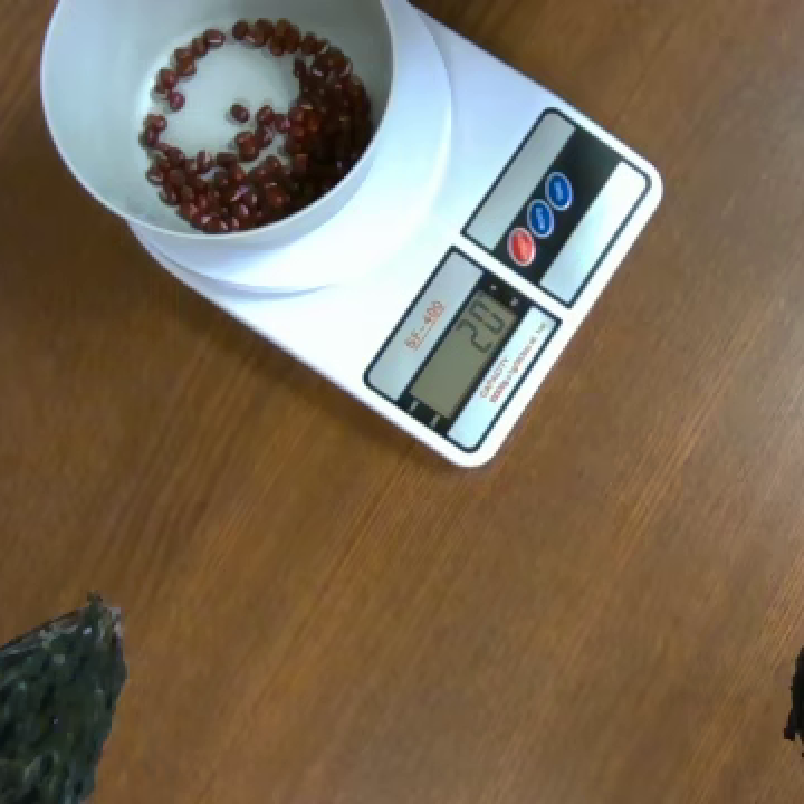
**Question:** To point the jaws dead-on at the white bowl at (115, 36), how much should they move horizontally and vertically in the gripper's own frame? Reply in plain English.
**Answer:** The in-plane displacement from the gripper axis to the white bowl at (115, 36) amounts to 13.0 centimeters left and 7.7 centimeters up.

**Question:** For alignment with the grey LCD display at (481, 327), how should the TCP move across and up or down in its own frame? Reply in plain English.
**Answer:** To center the grey LCD display at (481, 327) on the tool axis, the gripper moves 0.5 centimeters right and 3.2 centimeters down.

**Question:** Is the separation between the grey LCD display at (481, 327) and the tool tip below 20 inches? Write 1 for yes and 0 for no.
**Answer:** 1

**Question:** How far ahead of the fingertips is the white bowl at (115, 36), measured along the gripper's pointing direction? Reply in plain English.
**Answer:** Moving straight along its axis, the tool tip reaches the level of the white bowl at (115, 36) after 22.4 centimeters.

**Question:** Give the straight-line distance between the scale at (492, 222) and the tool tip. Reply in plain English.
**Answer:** The scale at (492, 222) sits 23.5 centimeters from the gripper's fingertips.

